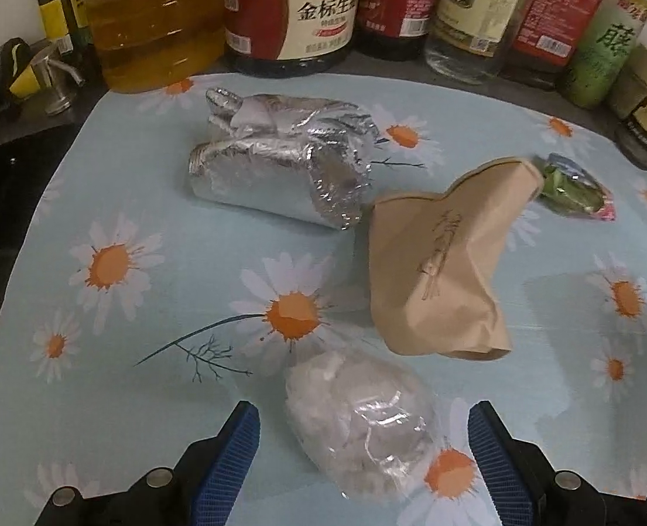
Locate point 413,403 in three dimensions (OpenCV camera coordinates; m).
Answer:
(0.028, 0.043, 0.104)

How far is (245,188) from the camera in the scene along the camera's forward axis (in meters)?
0.157

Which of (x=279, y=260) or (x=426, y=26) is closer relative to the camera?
(x=279, y=260)

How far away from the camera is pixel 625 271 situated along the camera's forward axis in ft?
0.584

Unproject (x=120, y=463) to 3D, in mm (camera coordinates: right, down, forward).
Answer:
(-94, 84, 125)

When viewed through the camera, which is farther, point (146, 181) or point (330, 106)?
point (146, 181)

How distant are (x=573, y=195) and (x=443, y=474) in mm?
177

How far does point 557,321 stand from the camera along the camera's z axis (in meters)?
0.161

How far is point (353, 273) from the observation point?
17.0 cm

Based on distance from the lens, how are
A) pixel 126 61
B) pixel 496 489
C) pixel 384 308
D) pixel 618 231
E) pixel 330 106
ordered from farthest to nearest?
pixel 126 61 > pixel 618 231 > pixel 330 106 > pixel 384 308 > pixel 496 489

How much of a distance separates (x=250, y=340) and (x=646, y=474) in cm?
23.3

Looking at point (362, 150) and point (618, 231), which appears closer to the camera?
point (362, 150)

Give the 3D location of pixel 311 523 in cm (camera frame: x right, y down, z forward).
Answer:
(-0.8, 10.3, 11.7)

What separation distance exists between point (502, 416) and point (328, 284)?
101 mm

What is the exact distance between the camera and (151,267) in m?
0.170

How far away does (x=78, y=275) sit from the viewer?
0.548 ft

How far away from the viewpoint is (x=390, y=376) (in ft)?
0.356

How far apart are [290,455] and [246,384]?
0.115 feet

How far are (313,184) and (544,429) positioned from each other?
15.2cm

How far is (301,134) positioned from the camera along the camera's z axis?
137 millimetres

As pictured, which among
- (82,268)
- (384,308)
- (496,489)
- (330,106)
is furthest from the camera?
(82,268)

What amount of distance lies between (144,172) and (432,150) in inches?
6.98

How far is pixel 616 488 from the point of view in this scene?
11.5 cm
